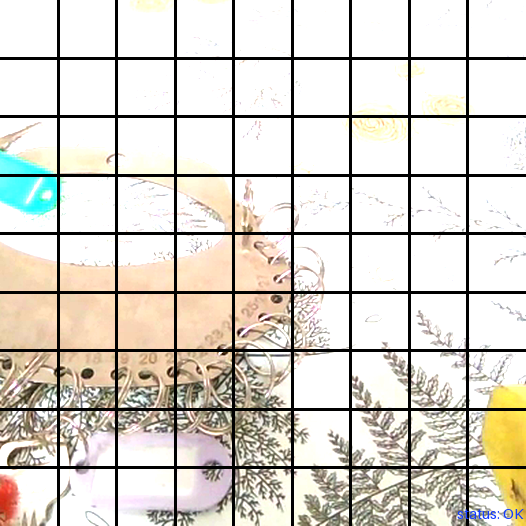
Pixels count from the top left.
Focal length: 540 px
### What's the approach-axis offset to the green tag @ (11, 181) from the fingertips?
5.9 inches

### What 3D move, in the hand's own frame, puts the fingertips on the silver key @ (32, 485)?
Left by 2.2 inches; down by 2.8 inches; forward by 1.6 inches

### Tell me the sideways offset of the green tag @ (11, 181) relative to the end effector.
Left by 3.5 inches

